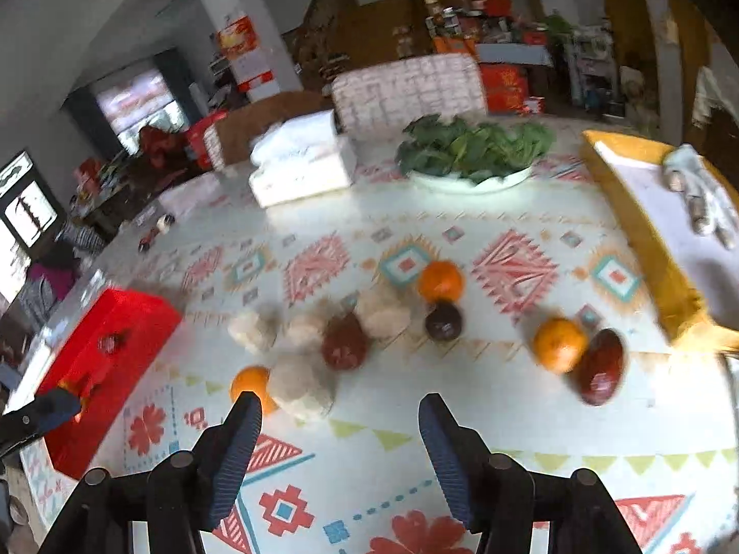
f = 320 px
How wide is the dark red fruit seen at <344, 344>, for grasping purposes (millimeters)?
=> It's about 31 mm across.
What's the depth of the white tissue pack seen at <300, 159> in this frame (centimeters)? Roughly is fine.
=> Roughly 38 cm.
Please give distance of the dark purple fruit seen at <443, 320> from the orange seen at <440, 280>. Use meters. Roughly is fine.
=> I'd say 0.03 m.
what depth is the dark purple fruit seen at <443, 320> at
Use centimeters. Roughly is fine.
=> I'd say 19 cm.
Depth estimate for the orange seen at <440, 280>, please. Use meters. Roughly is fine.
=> The depth is 0.20 m.
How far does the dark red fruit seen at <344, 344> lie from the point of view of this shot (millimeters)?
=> Depth: 192 mm.
